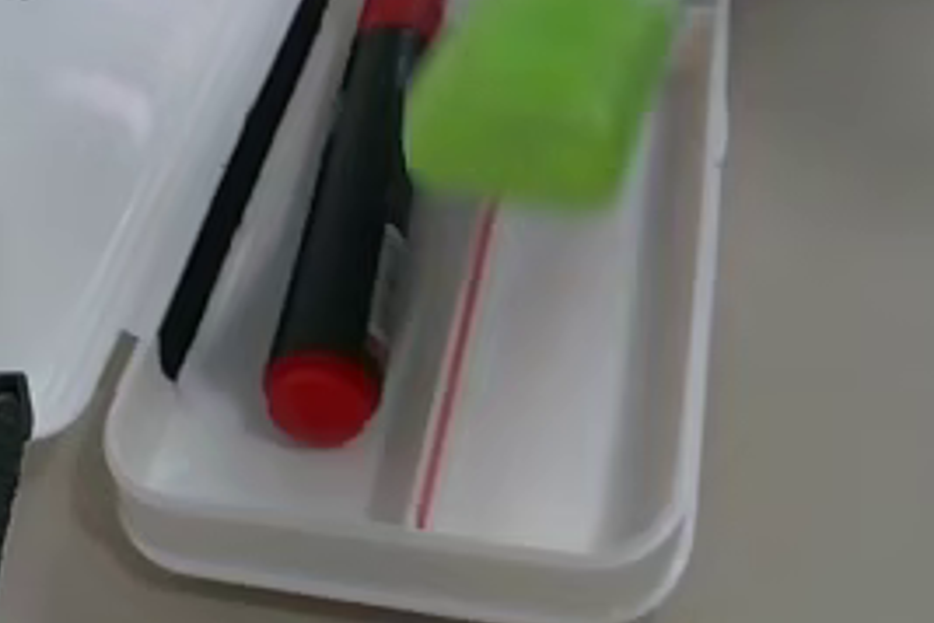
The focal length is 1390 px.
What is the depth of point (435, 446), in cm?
22.1
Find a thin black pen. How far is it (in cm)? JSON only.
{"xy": [246, 166], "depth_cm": 26.4}
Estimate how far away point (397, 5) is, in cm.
28.5
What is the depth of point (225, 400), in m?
0.230
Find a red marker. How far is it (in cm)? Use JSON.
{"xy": [351, 197], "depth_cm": 24.7}
